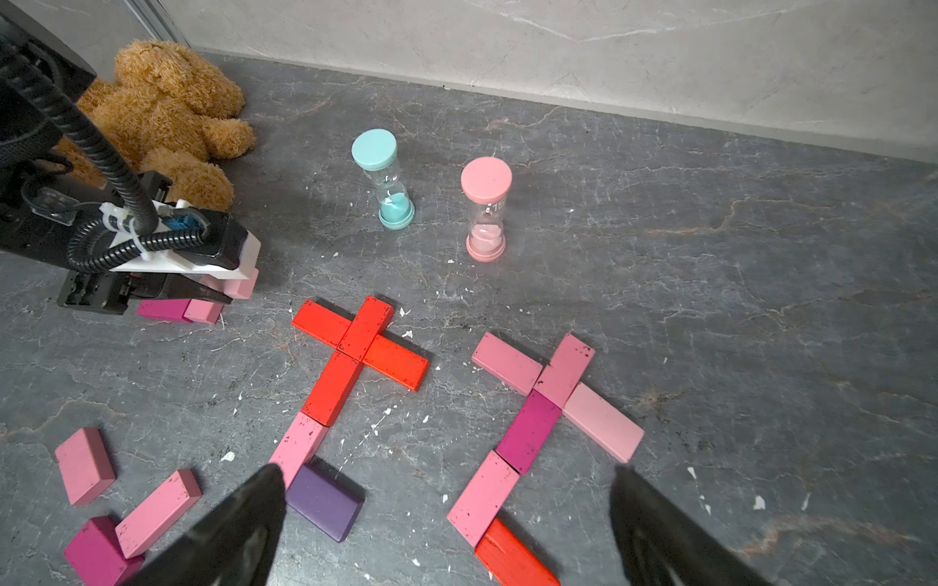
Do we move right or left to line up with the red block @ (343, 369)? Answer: left
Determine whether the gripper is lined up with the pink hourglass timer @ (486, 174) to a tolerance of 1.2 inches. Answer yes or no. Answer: no
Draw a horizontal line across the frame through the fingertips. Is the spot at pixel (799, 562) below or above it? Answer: below
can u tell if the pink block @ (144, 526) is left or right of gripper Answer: left
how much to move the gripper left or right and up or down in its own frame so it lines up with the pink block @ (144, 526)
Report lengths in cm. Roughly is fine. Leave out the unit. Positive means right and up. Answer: -26, -20
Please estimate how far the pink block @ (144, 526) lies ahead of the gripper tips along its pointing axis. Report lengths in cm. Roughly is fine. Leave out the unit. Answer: 10
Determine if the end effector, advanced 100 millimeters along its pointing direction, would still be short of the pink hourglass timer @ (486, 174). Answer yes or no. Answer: yes
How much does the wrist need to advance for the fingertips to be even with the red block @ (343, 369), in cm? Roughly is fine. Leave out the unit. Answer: 19
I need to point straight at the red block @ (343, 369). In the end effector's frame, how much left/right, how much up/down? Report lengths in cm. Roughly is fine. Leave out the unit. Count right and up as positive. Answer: -11, -11
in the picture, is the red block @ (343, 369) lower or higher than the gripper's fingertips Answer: higher
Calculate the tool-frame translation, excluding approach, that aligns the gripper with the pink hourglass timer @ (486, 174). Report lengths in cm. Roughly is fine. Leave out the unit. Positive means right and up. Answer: 3, 5
